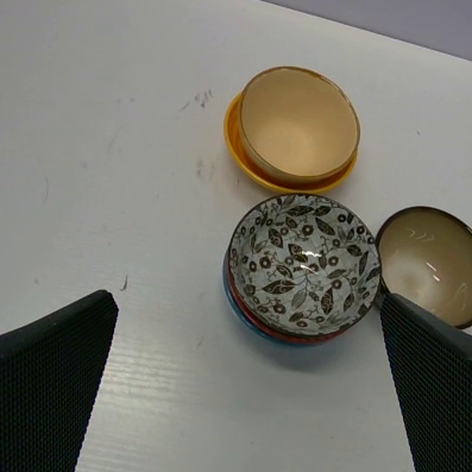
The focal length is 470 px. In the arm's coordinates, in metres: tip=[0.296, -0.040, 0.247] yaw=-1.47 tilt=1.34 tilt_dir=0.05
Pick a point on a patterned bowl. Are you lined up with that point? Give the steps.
Patterned bowl: at (304, 260)
Going straight down, the gripper lands at: (187, 401)
Gap right in the picture ≈ 0.087 m
Gap up in the picture ≈ 0.114 m
Picture right, in the arm's axes = (cos(yaw), sin(yaw)) = (cos(-1.47), sin(-1.47)) = (0.101, -0.995)
Picture up, in the arm's axes = (-sin(yaw), cos(yaw)) = (0.995, 0.101)
Move = gap right * picture right + gap up * picture up = 0.087 * (0.101, -0.995) + 0.114 * (0.995, 0.101) = (0.122, -0.075) m
New position = tip + move = (0.296, -0.040) + (0.122, -0.075) = (0.418, -0.115) m
Distance to move = sqrt(0.122^2 + (-0.075)^2) = 0.143 m
Lined up (within 0.02 m)? 0.143 >= 0.02, so no
